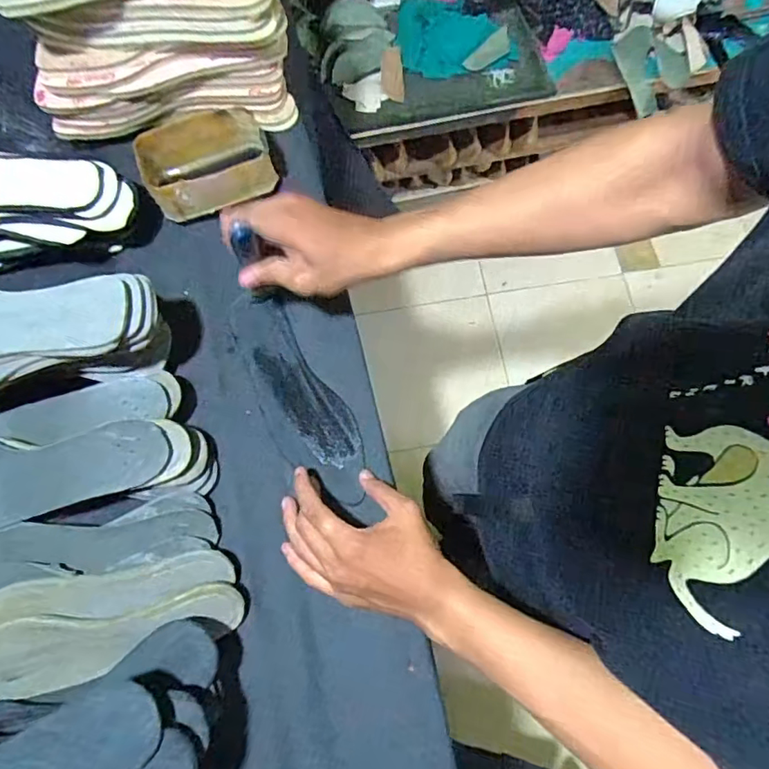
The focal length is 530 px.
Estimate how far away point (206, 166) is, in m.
0.517
